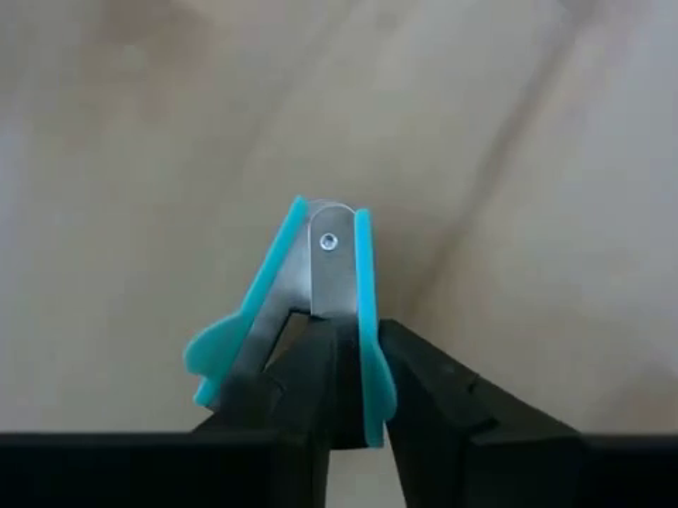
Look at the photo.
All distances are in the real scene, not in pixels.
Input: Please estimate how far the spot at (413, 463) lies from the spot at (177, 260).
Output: roughly 9.5 cm
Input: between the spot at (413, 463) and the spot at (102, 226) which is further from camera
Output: the spot at (102, 226)
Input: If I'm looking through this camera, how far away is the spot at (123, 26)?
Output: roughly 13.6 cm
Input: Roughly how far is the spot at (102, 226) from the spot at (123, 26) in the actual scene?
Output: roughly 6.2 cm
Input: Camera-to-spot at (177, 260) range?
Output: roughly 14.0 cm
